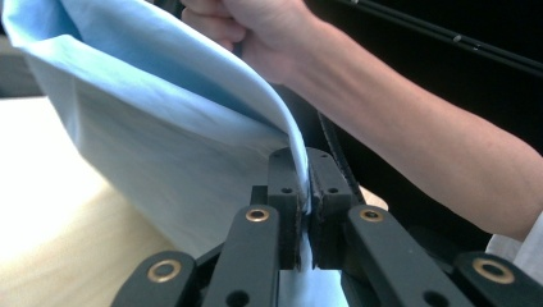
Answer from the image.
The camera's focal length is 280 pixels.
I'd like to know the distance between the surface at (82, 275) and the surface at (247, 46). I need it in centimeters. -> ~26.3 centimeters
Less than 30 centimeters from the camera: is that where the surface at (247, 46) is? -> yes
Is the surface at (459, 88) less than 66 centimeters away from where the picture was taken? -> no
What's the distance to the surface at (82, 275) from the camera position? I need it in centimeters. -> ~26.4 centimeters
